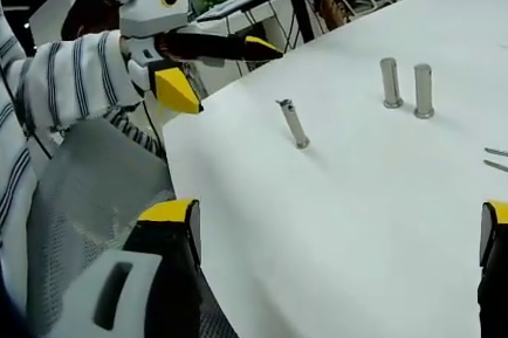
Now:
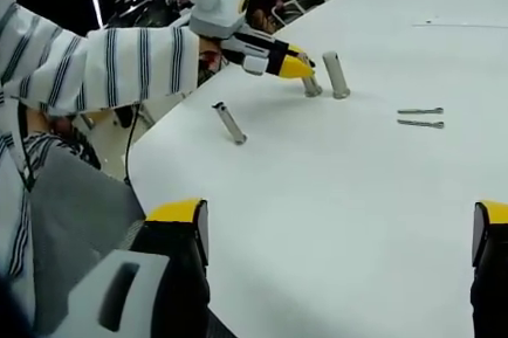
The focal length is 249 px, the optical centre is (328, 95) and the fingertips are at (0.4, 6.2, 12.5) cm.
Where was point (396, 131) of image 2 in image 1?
[481, 172]
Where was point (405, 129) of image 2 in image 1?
[491, 172]
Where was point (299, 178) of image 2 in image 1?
[367, 207]
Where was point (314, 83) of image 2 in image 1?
[396, 93]
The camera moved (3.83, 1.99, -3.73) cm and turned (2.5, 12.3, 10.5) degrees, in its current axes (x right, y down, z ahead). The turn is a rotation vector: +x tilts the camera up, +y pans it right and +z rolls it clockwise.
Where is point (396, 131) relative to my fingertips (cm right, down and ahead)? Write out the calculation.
Match in image 1: (481, 172)
Lens distortion: too large to triangulate
Depth by eye ≈ 25.9 cm
Right of the camera ≈ 7.2 cm
Down from the camera ≈ 3.9 cm
Offset = (right, down, depth) − fingertips = (7.2, 3.9, 25.9) − (0.4, 6.2, 12.5) = (6.8, -2.3, 13.4) cm
Between the fingers? no
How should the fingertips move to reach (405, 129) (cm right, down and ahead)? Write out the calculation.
Match in image 1: (491, 172)
Lens distortion: too large to triangulate
Depth by eye ≈ 25.7 cm
Right of the camera ≈ 8.3 cm
Down from the camera ≈ 3.6 cm
Offset = (right, down, depth) − fingertips = (8.3, 3.6, 25.7) − (0.4, 6.2, 12.5) = (7.9, -2.6, 13.2) cm
Between the fingers? no
